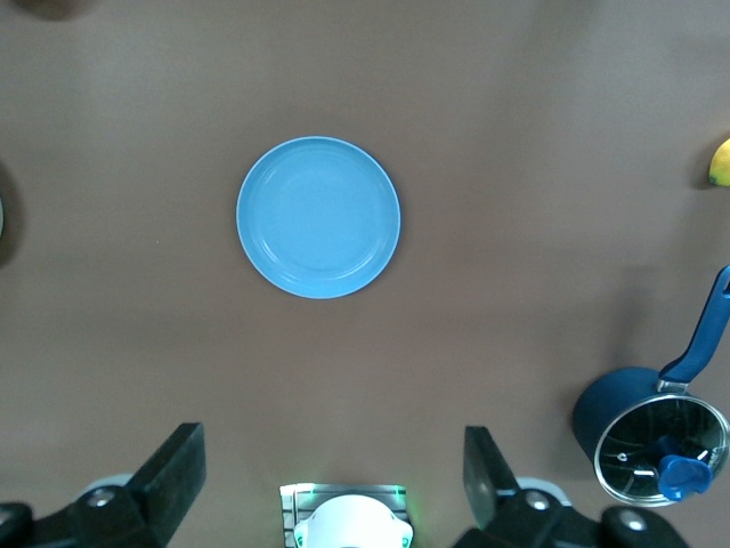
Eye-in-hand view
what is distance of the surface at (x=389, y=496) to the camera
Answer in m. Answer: 0.689
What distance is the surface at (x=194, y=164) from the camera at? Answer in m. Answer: 0.543
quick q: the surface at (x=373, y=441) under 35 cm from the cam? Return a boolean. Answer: False
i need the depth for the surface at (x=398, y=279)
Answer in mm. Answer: 587
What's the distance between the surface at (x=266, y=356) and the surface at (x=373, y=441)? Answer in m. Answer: 0.206
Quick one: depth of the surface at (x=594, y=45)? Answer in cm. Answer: 50.7
